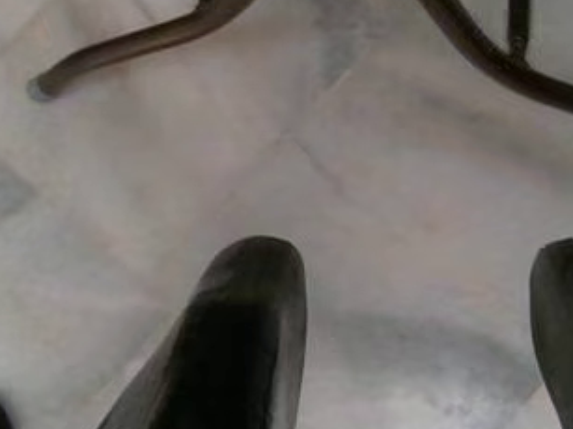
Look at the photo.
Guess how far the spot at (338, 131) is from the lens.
70.3 centimetres
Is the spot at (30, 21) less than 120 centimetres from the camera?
Yes
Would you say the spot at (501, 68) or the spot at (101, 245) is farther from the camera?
The spot at (101, 245)
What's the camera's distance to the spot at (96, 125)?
73.1 centimetres
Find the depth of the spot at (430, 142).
69.1 centimetres
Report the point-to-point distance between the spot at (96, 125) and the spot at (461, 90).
35.0 centimetres
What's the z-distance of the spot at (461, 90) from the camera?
69.8 centimetres
